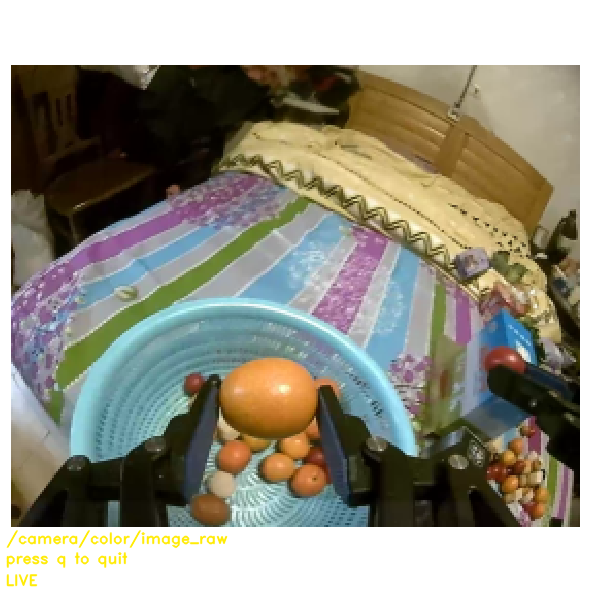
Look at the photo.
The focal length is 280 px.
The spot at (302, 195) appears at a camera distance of 84 centimetres.
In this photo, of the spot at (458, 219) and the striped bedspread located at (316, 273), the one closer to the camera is the striped bedspread located at (316, 273).
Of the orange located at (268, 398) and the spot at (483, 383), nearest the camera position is the orange located at (268, 398).
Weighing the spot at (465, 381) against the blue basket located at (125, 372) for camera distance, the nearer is the blue basket located at (125, 372).
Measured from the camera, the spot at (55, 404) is 26 centimetres away.
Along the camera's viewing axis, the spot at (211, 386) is 10 centimetres out.
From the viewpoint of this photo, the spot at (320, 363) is 36 centimetres away.
